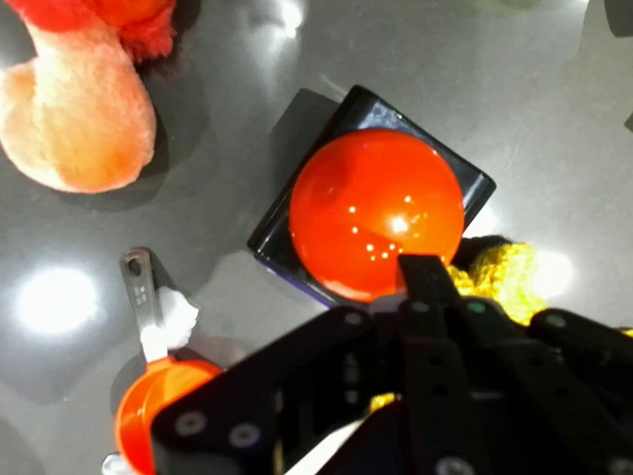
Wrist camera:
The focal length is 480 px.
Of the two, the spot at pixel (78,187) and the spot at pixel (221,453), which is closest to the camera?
The spot at pixel (221,453).

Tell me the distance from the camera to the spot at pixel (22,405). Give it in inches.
13.5 inches.

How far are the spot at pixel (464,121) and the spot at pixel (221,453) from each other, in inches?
11.6 inches.

